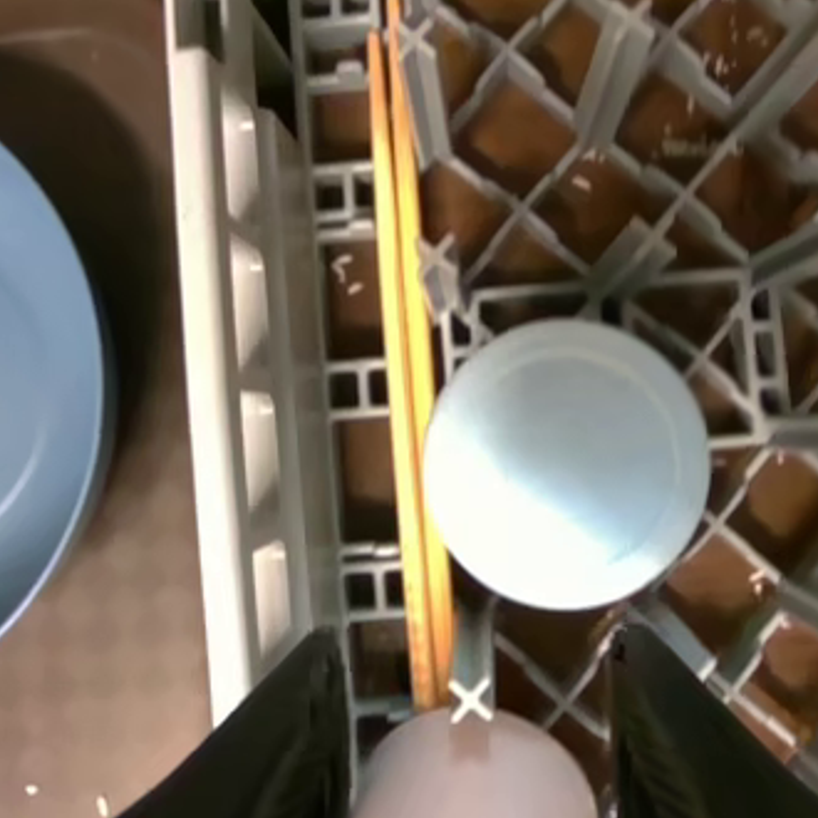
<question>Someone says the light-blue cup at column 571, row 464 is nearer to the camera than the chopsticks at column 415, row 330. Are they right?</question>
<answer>yes</answer>
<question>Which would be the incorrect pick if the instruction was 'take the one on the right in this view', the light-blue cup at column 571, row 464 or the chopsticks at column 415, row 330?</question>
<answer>the chopsticks</answer>
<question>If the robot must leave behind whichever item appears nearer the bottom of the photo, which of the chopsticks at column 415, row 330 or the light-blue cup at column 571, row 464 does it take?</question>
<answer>the chopsticks</answer>
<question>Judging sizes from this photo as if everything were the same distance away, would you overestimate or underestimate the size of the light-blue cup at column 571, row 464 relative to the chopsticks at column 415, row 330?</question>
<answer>overestimate</answer>
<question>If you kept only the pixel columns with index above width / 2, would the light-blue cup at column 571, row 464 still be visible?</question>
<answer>yes</answer>
